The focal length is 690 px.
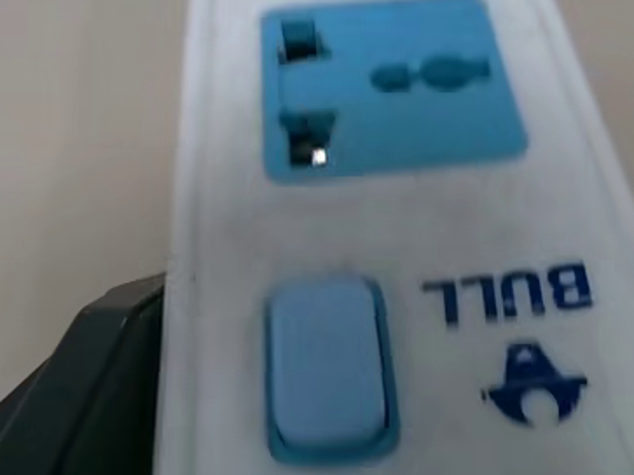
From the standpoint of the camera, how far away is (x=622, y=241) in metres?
0.074

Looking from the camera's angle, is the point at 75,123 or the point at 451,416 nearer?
the point at 451,416

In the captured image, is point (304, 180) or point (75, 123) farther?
point (75, 123)

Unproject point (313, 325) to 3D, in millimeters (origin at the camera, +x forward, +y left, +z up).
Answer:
(72, 0, -9)

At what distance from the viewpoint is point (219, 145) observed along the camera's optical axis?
0.089 meters

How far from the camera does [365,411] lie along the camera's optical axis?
6.7 centimetres

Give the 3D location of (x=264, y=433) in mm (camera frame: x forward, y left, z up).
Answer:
(68, 5, -19)

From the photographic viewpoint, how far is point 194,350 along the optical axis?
7.3 cm

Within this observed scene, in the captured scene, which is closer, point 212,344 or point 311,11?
point 212,344

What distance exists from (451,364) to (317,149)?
3.3cm

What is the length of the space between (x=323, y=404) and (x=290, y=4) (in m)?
0.062

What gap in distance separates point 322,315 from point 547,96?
4.2 cm

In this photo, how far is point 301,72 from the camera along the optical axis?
0.094 m

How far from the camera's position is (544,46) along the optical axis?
0.093m

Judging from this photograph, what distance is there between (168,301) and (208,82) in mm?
34

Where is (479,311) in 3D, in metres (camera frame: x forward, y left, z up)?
(0.072, -0.017, -0.008)

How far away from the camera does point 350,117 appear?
88mm

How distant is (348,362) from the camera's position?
0.070 metres

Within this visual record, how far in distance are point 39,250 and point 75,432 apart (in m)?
0.064

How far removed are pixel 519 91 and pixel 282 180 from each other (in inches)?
1.29

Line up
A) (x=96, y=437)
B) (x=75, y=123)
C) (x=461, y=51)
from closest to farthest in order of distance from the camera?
(x=96, y=437) < (x=461, y=51) < (x=75, y=123)

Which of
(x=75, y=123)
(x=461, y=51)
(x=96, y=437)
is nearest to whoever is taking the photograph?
(x=96, y=437)

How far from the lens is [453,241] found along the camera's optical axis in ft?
0.252
